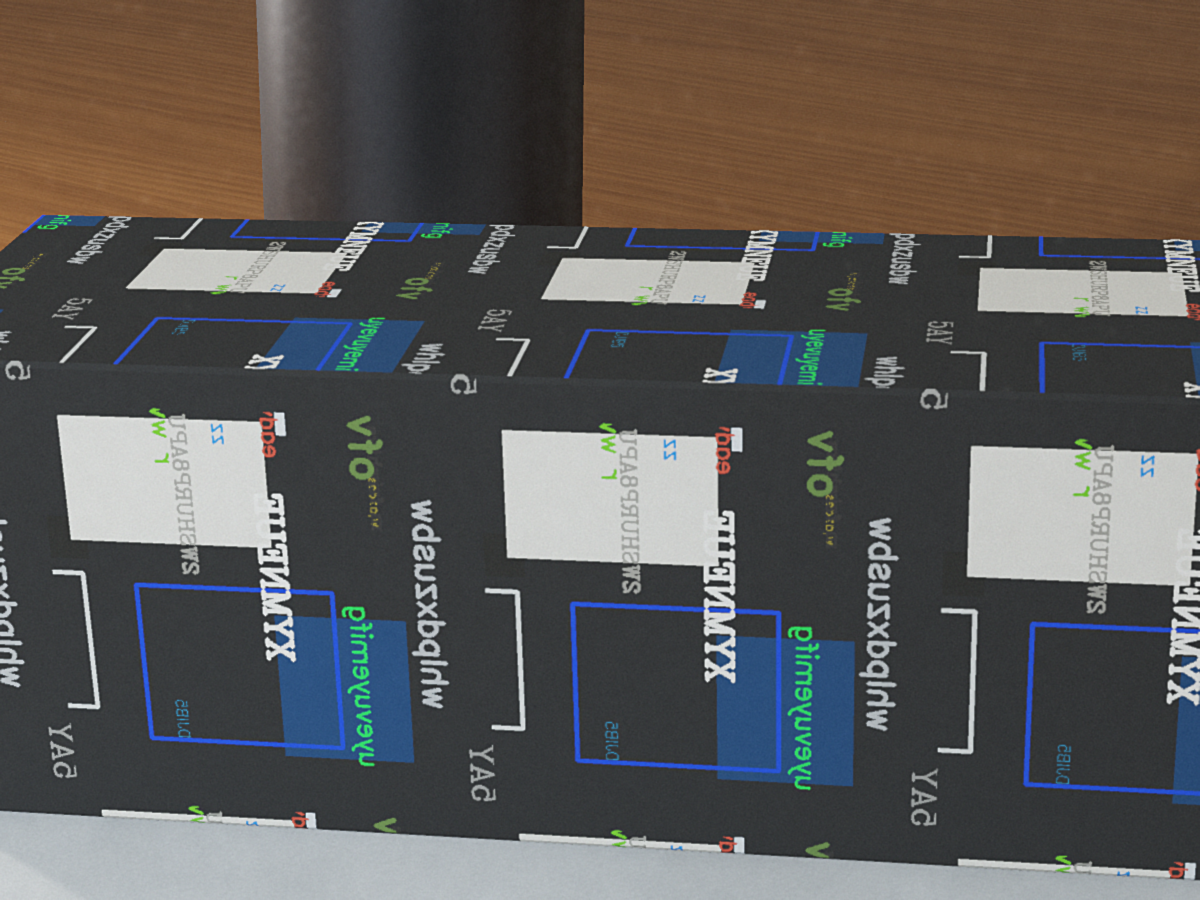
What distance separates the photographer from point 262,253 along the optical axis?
432mm

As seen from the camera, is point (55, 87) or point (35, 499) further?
point (55, 87)

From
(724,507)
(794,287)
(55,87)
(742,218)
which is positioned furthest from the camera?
(55,87)

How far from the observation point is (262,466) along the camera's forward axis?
387 millimetres

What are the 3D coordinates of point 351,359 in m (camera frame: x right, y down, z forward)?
(-0.037, -0.013, 0.384)

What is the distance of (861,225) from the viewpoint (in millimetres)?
1208

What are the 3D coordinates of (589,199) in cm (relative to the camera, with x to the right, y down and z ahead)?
(-0.5, -12.1, 125.7)

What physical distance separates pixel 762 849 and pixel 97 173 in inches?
38.73

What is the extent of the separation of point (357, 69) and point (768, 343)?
21.7 centimetres

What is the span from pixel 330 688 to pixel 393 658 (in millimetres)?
12

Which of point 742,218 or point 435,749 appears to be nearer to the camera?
point 435,749

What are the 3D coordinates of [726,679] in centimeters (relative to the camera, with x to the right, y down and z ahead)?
(1.9, 3.4, 38.8)

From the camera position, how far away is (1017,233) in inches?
46.88

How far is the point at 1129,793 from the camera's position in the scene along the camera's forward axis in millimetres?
385

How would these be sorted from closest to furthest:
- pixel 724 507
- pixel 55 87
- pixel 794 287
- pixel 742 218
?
pixel 724 507 < pixel 794 287 < pixel 742 218 < pixel 55 87

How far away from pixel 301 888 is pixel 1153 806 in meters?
0.128

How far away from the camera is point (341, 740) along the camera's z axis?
0.403 meters

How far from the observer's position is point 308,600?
15.52 inches

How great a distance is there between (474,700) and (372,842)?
0.099 feet

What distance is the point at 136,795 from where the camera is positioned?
412 millimetres

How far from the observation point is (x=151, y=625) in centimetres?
40.0

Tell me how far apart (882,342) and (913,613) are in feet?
0.132

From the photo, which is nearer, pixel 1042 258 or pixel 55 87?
pixel 1042 258
